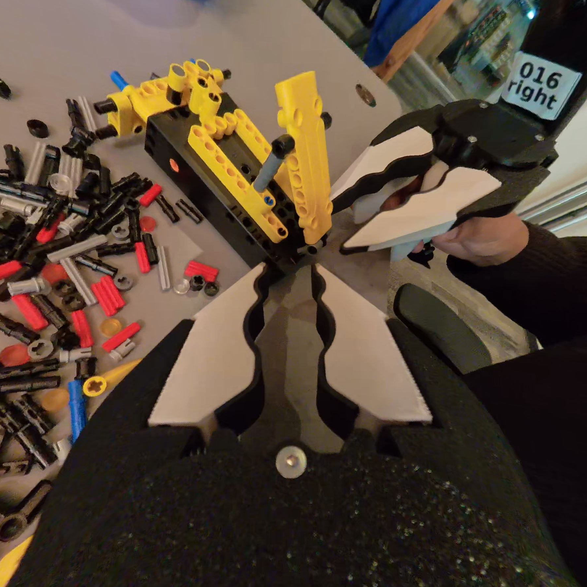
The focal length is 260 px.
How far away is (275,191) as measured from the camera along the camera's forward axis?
0.152 meters

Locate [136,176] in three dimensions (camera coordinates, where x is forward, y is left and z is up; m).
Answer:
(0.144, 0.085, 0.064)

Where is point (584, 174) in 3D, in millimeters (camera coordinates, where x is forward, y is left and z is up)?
(2161, -2380, 979)

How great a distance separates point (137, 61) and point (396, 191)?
20.1 centimetres

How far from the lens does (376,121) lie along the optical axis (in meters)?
0.332

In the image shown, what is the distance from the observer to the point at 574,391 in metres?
0.183

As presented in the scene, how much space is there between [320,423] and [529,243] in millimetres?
247

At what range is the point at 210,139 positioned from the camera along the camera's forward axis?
0.135m

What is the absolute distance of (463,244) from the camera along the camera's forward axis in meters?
0.229

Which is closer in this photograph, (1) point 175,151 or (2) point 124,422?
(2) point 124,422

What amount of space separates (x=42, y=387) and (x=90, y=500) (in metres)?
0.074

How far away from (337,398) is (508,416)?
0.683 ft

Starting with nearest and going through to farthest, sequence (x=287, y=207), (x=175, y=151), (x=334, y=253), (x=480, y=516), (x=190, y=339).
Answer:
1. (x=480, y=516)
2. (x=190, y=339)
3. (x=175, y=151)
4. (x=287, y=207)
5. (x=334, y=253)

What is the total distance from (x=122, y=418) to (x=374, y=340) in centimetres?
7.3

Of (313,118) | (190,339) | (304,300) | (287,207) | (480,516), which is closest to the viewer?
(480,516)

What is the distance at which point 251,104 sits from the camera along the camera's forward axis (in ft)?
0.720

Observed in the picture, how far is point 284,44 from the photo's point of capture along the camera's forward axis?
0.278 metres

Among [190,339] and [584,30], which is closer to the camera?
[190,339]

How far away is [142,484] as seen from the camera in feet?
0.160

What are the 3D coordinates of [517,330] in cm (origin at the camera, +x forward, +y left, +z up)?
(216.0, -182.9, -29.9)

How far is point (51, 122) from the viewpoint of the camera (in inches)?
5.32

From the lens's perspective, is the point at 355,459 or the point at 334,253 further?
the point at 334,253
